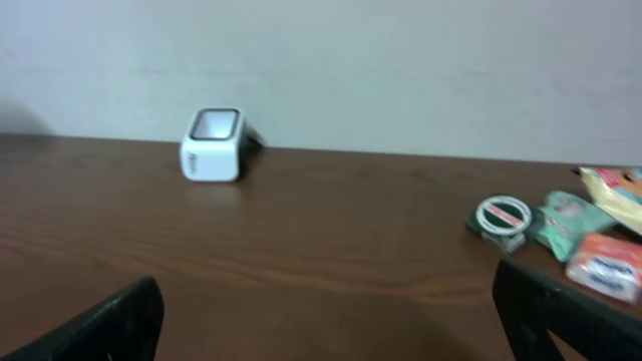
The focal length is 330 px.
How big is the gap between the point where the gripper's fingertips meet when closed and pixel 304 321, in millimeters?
219

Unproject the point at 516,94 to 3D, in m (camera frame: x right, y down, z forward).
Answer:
(0.323, -0.137, 0.526)

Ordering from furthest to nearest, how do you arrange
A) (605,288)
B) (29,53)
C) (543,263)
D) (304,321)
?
1. (29,53)
2. (543,263)
3. (605,288)
4. (304,321)

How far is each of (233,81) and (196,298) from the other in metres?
0.400

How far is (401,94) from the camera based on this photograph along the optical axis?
55.2 centimetres

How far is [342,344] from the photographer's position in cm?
27.3

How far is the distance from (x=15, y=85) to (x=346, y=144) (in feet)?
2.246

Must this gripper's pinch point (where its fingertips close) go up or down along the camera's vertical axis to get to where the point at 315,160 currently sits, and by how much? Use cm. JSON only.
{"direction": "up", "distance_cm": 6.7}

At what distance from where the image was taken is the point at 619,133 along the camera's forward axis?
20.83 inches

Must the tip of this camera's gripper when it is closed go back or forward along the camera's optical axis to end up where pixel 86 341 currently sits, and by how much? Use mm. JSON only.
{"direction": "back", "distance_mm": 30}

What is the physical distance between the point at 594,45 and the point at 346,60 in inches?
14.54

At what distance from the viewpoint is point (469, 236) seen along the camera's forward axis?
398 mm

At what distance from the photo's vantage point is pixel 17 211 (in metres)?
0.443

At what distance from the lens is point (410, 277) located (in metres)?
0.340

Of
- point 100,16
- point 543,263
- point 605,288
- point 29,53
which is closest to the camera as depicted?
point 605,288

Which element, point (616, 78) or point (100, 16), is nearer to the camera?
point (616, 78)

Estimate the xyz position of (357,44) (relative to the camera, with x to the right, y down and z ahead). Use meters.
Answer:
(0.064, -0.218, 0.527)

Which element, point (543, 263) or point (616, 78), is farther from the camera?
point (616, 78)

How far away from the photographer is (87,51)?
601mm

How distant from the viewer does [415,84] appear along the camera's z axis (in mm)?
541

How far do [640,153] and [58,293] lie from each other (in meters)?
0.837

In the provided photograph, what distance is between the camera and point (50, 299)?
1.023 feet

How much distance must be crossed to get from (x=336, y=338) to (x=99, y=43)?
0.648 meters

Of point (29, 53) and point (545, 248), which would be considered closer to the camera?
point (545, 248)

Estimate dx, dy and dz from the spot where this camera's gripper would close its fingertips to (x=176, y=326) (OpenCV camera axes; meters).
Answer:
(-0.126, 0.096, 0.192)

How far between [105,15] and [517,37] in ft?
2.245

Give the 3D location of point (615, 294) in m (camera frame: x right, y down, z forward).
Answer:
(0.285, 0.111, 0.310)
